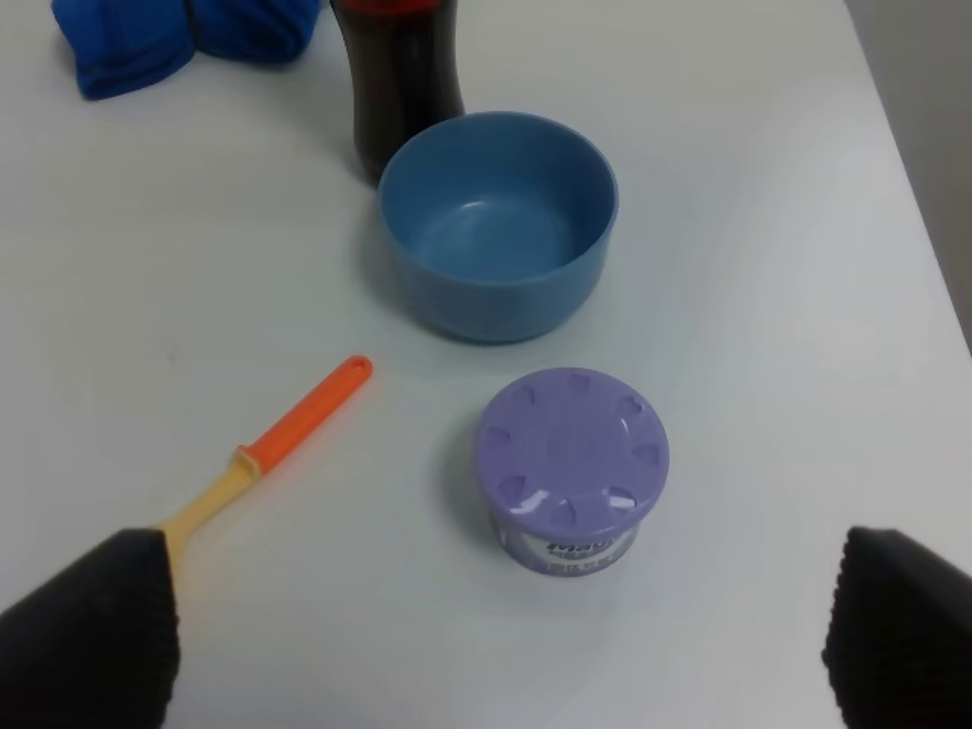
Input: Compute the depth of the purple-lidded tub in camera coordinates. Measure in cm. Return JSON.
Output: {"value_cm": 35.2}
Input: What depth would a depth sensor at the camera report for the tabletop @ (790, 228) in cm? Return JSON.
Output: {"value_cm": 50.5}
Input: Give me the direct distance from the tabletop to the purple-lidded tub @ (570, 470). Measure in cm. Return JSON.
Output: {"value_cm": 23.2}
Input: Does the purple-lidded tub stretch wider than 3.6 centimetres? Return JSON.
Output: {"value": true}
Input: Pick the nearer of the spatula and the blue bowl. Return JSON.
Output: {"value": "spatula"}
